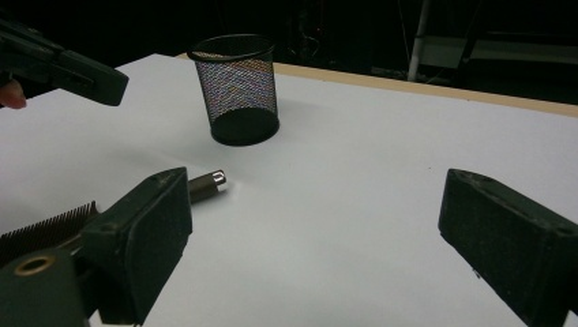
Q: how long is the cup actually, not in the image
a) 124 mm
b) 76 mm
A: a
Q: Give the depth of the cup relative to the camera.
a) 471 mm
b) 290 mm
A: b
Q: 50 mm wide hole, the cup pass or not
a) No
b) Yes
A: a
